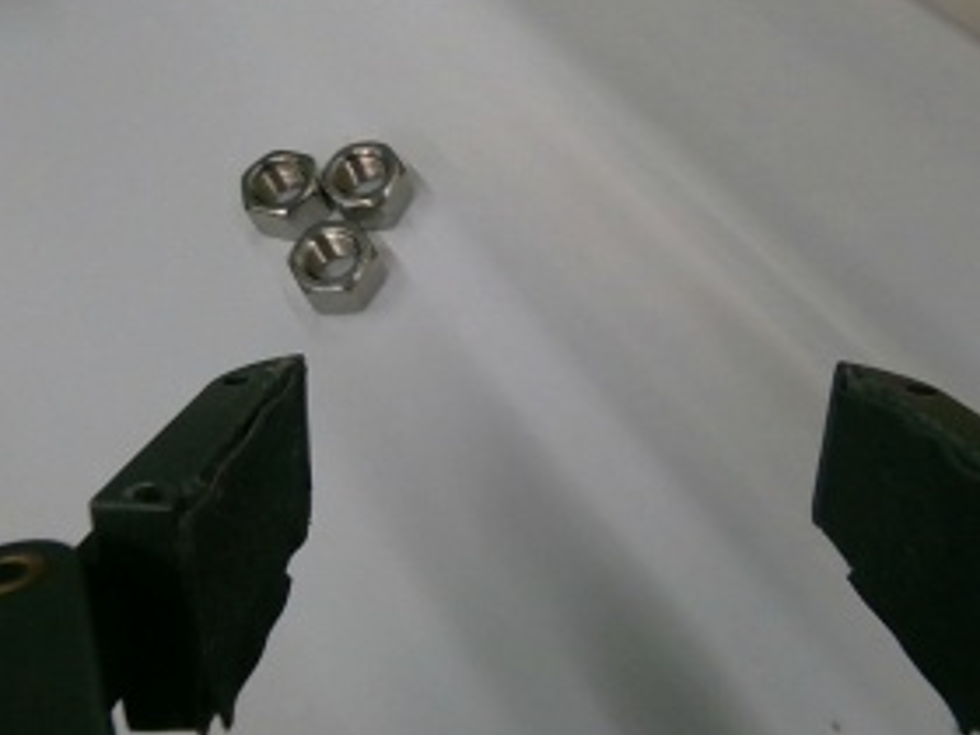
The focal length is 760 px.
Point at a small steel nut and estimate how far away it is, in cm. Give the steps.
Location: (285, 204)
Opposite edges: (269, 156), (297, 235)
Size in pixels = √((297 - 269)² + (235 - 156)²) = 84 px
Real size ≈ 2.3 cm
Depth = focal length · real size / size in pixels = 760 · 2.3 / 84 = 20.8 cm
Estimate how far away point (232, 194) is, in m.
0.217
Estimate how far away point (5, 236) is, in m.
0.222
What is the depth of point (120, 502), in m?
0.066
